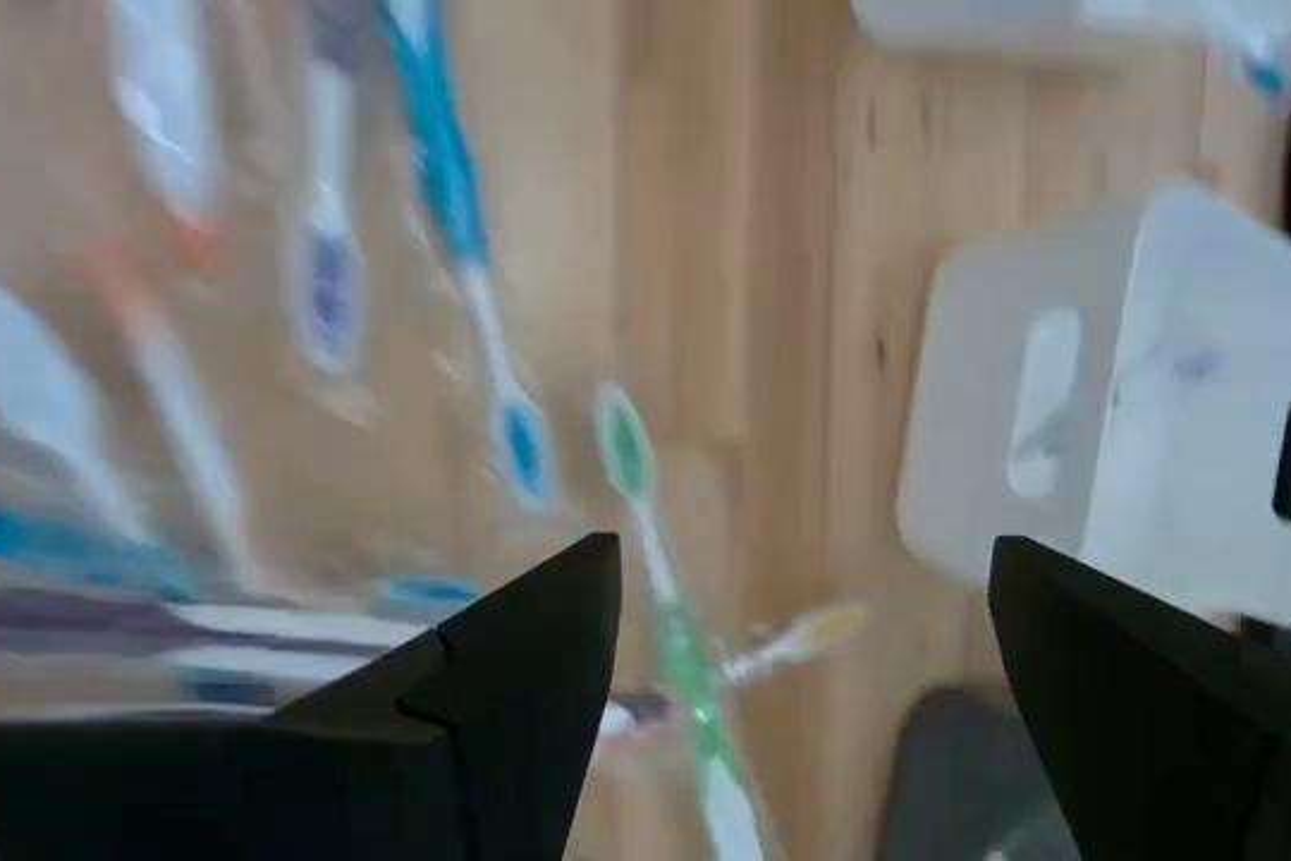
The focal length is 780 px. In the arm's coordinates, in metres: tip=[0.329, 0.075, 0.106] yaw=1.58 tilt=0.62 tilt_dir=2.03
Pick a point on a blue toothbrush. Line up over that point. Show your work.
Blue toothbrush: pixel (472, 247)
Going straight down, the gripper lands at: (537, 466)
Gap right in the image ≈ -0.015 m
Gap up in the image ≈ 0.055 m
Image right, in the arm's axes = (cos(yaw), sin(yaw)) = (cos(1.58), sin(1.58)) = (-0.009, 1.000)
Image up, in the arm's axes = (-sin(yaw), cos(yaw)) = (-1.000, -0.009)
Move = gap right × image right + gap up × image up = -0.015 × (-0.009, 1.000) + 0.055 × (-1.000, -0.009) = (-0.055, -0.015) m
Target = tip + move = (0.329, 0.075) + (-0.055, -0.015) = (0.274, 0.060) m
Length of the move = √((-0.055)² + (-0.015)²) = 0.057 m
Lined up to begin with (within 0.02 m)? 0.057 ≥ 0.02, so no
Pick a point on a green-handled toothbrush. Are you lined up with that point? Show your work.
Green-handled toothbrush: pixel (625, 443)
Going straight down, the gripper lands at: (537, 466)
Gap right in the image ≈ 0.028 m
Gap up in the image ≈ 0.004 m
Image right, in the arm's axes = (cos(yaw), sin(yaw)) = (cos(1.58), sin(1.58)) = (-0.009, 1.000)
Image up, in the arm's axes = (-sin(yaw), cos(yaw)) = (-1.000, -0.009)
Move = gap right × image right + gap up × image up = 0.028 × (-0.009, 1.000) + 0.004 × (-1.000, -0.009) = (-0.004, 0.028) m
Target = tip + move = (0.329, 0.075) + (-0.004, 0.028) = (0.325, 0.103) m
Length of the move = √((-0.004)² + 0.028²) = 0.028 m
Lined up (within 0.02 m)? 0.028 ≥ 0.02, so no
